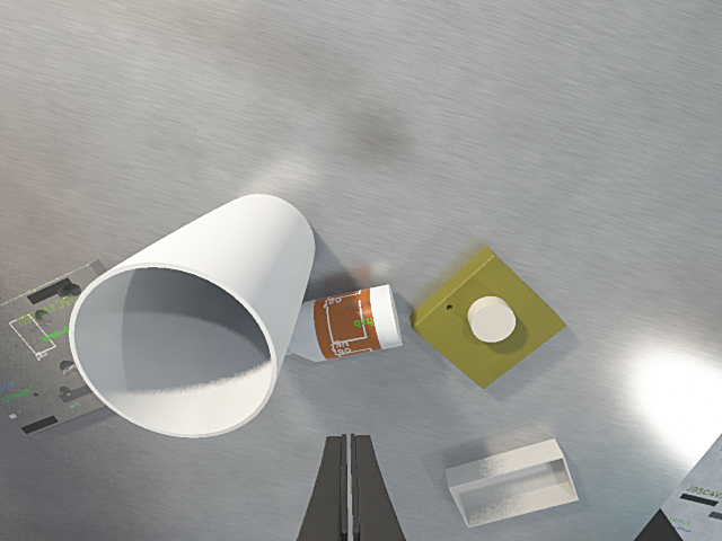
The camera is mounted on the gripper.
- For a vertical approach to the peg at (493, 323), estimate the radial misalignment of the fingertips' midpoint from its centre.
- 4.9 inches.
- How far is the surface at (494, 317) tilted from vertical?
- 90°.
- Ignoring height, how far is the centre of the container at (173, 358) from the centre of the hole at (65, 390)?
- 9.6 inches.
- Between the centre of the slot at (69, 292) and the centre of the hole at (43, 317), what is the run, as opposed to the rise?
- 1.5 inches.
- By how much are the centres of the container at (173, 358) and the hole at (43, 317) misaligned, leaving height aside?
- 8.1 inches.
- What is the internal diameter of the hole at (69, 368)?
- 0.7 inches.
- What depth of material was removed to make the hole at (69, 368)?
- 0.2 inches.
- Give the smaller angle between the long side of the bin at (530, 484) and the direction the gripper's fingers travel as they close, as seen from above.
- 24°.
